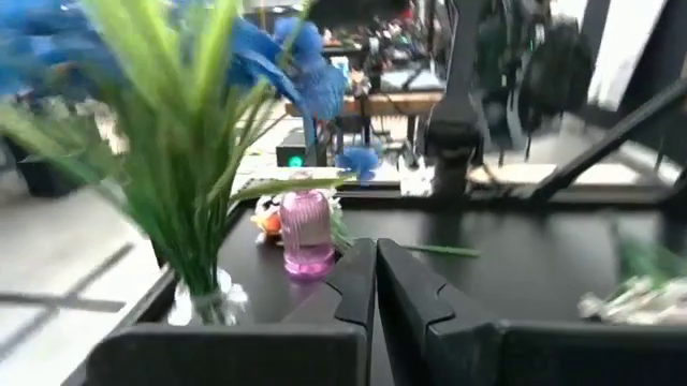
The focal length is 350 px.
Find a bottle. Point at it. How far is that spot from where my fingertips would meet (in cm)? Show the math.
Where the fingertips would meet: at (377, 256), depth ~ 11.0 cm
Bottle: at (304, 209), depth ~ 41.1 cm
Forward = object depth - fingertip depth = 41.1 - 11.0 = 30.1 cm
Right of the fingertips ~ -5.9 cm
Down from the fingertips ~ -0.3 cm
Straight-line distance = sqrt(forward**2 + right**2 + down**2) = sqrt(30.1**2 + (-5.9)**2 + (-0.3)**2) = 30.7 cm
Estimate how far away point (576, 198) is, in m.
0.563
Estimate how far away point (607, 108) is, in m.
3.143
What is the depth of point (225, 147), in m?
0.183
